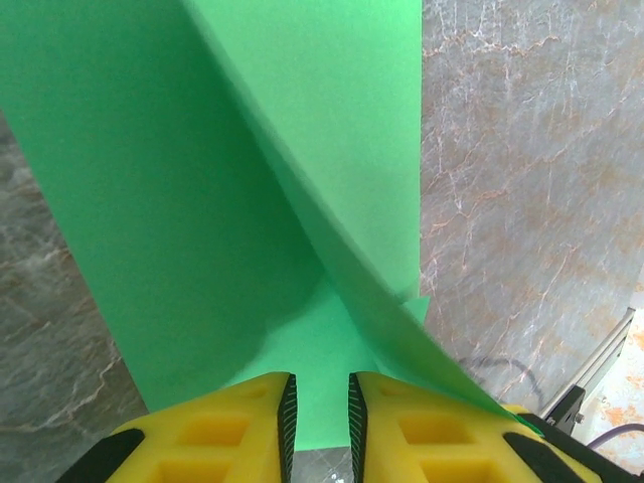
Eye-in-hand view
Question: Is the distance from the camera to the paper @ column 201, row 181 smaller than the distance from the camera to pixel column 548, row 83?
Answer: yes

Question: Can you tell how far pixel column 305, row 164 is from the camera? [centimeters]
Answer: about 9.5cm

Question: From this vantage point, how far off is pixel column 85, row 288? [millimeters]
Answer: about 71mm

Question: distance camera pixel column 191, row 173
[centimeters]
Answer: about 7.7cm

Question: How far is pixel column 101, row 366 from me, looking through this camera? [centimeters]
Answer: about 7.7cm

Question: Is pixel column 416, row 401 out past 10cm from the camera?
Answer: no

